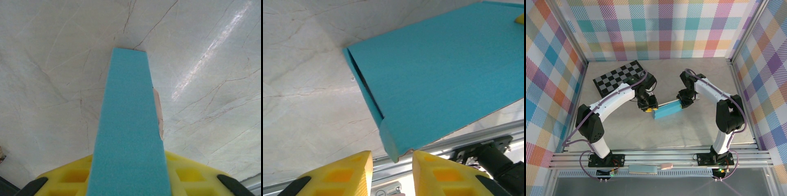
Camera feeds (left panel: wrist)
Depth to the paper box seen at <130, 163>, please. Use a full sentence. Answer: The camera is separated from the paper box seen at <130, 163> by 6.0cm.
